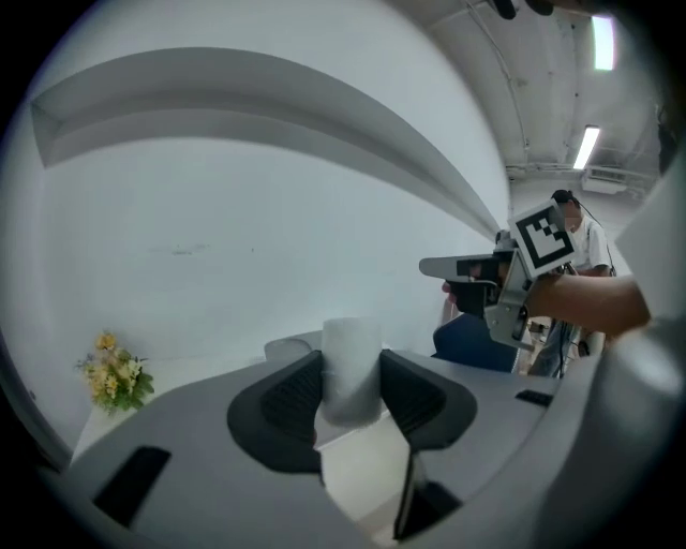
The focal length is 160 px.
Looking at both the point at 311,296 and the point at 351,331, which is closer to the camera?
the point at 351,331

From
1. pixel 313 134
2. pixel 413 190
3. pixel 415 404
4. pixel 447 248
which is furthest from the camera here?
pixel 447 248

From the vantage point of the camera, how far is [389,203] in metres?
0.610

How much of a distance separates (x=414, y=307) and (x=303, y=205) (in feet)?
2.500

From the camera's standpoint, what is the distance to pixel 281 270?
425mm

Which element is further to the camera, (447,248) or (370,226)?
(447,248)

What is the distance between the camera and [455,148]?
55.2 centimetres

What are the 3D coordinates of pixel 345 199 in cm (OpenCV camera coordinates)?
(0.5, -24.1, 49.8)

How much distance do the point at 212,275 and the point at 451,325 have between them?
3.220ft

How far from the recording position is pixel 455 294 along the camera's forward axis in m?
0.207

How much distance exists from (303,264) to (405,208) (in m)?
0.520

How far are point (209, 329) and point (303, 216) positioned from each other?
1.311ft

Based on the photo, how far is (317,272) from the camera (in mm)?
488

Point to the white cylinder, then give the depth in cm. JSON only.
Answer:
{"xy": [352, 350], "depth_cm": 9.1}

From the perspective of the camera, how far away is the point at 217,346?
0.351m

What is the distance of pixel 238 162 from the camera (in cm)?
31.0

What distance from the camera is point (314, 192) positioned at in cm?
43.7

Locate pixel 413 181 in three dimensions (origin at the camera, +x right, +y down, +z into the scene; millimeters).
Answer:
(330, -441, 677)
